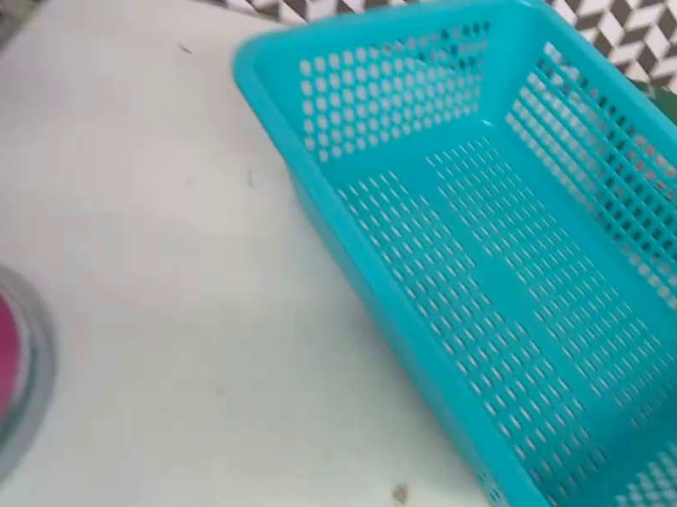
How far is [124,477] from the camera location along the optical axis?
0.33 m

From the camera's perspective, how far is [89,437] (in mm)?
338

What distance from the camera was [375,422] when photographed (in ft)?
1.16

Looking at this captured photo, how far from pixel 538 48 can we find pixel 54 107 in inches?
15.02

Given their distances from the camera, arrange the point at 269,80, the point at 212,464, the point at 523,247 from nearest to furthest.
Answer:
the point at 212,464
the point at 269,80
the point at 523,247

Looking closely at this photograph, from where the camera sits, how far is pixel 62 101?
0.47m

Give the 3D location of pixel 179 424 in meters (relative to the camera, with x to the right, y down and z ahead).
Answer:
(-0.083, 0.088, 0.346)

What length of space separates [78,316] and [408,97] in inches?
10.81

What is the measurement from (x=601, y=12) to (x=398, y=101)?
0.738 ft

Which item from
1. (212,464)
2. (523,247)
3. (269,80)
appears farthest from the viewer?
(523,247)

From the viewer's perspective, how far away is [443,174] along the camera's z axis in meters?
0.47

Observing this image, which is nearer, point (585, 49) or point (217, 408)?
point (217, 408)

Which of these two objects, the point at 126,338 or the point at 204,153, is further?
the point at 204,153

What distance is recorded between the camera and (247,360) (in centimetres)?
36.8

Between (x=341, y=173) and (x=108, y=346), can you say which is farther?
(x=341, y=173)

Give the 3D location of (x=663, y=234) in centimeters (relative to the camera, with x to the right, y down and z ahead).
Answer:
(25.1, -1.3, 39.8)

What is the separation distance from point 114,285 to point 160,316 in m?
0.04

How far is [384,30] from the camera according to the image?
40.9 centimetres

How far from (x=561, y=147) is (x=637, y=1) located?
16.2cm

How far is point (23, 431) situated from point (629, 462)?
0.34 meters

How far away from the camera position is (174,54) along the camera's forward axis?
513 millimetres

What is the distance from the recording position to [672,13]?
47.5 cm

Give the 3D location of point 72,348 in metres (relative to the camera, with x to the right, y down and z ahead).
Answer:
(-0.144, 0.049, 0.362)
